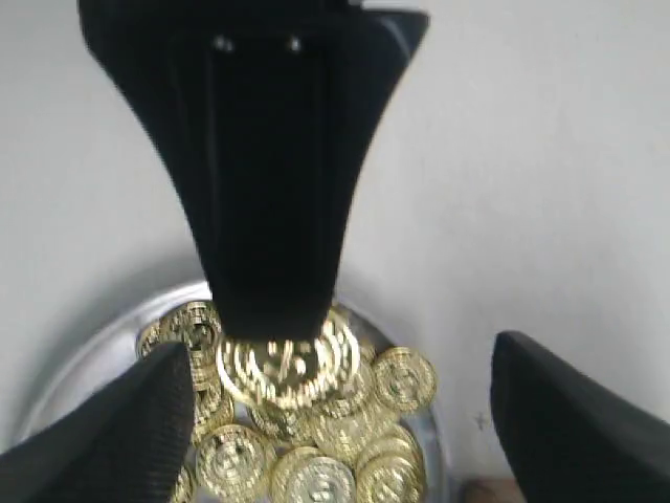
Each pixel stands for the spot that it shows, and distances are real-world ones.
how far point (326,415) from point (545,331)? roughly 14.0 cm
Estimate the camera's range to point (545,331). roughly 30.3 cm
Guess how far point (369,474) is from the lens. roughly 25.5 cm
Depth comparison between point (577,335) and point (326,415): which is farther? point (577,335)
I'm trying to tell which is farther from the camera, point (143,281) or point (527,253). point (527,253)
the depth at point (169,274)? roughly 26.7 cm
